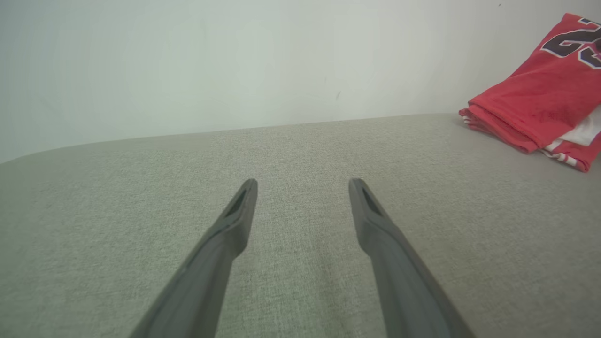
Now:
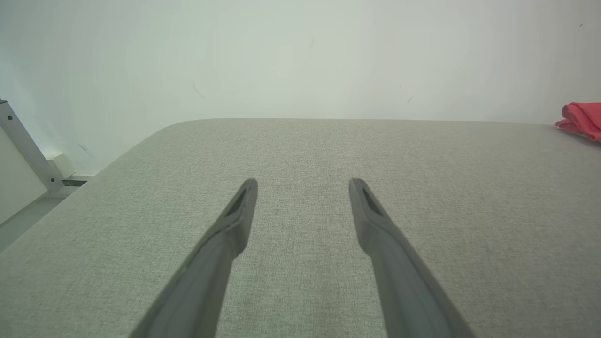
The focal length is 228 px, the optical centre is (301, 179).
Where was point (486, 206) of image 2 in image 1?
[458, 260]
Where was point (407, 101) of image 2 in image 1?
[333, 98]
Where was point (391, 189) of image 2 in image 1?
[317, 257]
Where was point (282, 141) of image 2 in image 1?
[151, 180]
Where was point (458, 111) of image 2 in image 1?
[388, 105]
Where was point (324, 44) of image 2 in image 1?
[222, 32]
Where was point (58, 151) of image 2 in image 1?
out of view
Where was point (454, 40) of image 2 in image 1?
[375, 24]
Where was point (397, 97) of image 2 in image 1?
[322, 94]
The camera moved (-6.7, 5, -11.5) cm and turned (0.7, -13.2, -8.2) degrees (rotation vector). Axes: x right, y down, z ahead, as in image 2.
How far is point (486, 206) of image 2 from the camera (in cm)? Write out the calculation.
Same point in image 1: (458, 260)
Lens distortion: small
Without the rotation = (458, 260) rotated by (-0.7, 13.2, 8.2) degrees = (535, 312)
Shift in y = 312 − 206 = 106 px
Pixels from centre = 312 − 179 = 133 px
Depth = (focal length × move down − pixels from centre × move ahead) ÷ shift = (228 × 5 − 133 × (-11.5)) ÷ 106 = (1140 − (-1529.5)) ÷ 106 = 2669.5 ÷ 106 = 25.2 cm
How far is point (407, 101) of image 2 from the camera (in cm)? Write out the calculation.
Same point in image 1: (333, 98)
Lens distortion: small
Without the rotation = (333, 98) rotated by (-0.7, 13.2, 8.2) degrees = (401, 105)
Shift in x = 401 − 407 = -6 px, too small to triangulate
Depth ≈ 63.6 cm
